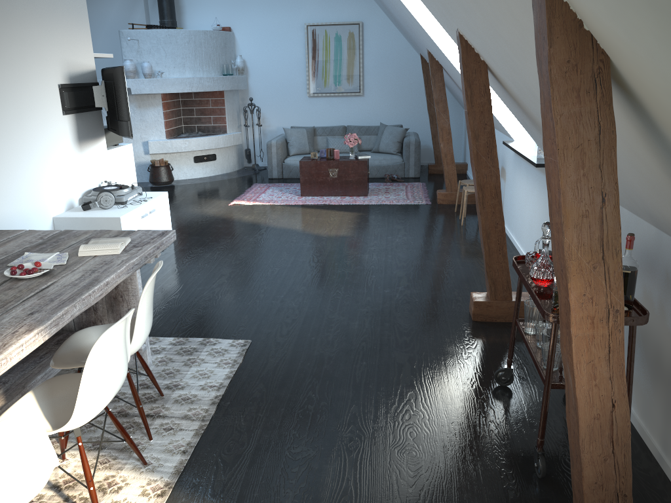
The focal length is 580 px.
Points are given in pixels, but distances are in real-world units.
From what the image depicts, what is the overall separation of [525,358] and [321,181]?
16.1 feet

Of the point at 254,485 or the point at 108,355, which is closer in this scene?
the point at 108,355

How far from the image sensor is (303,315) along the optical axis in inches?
161

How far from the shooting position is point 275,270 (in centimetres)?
503

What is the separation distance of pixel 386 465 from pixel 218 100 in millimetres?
8332

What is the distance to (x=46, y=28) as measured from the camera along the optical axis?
4854mm

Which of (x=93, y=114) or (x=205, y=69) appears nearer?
(x=93, y=114)

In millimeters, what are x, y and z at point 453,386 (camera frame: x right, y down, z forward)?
(639, 728, 3141)

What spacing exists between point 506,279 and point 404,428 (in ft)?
4.84

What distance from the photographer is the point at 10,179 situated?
4421 mm

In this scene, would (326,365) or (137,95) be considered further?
(137,95)

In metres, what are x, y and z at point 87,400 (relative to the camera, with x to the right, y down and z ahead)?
(-0.88, 0.53, 2.07)

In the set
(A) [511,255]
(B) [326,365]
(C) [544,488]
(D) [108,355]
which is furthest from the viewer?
(A) [511,255]

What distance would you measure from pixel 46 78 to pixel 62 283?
306cm

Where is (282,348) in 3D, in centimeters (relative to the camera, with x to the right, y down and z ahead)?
(-33, 60, 362)

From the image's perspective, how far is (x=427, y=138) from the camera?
400 inches

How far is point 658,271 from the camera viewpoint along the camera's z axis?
2.53 meters

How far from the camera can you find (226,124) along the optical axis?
32.5 ft

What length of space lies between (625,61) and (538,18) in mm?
259

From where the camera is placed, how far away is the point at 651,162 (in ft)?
6.02

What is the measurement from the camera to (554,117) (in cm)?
151

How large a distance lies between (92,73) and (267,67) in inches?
191

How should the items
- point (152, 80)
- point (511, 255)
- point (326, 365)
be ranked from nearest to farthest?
point (326, 365) < point (511, 255) < point (152, 80)
